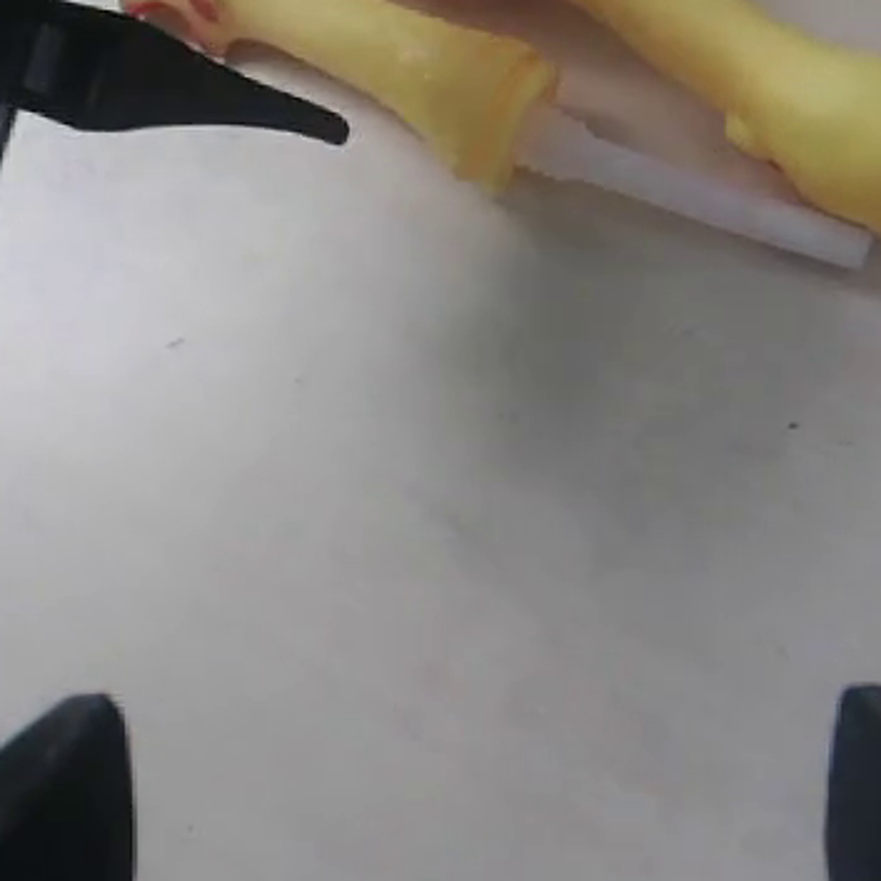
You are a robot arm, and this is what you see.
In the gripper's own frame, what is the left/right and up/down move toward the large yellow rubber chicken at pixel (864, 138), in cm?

9.2 cm to the right, then 4.0 cm up

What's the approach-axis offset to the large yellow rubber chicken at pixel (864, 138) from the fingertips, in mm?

Approximately 190 mm

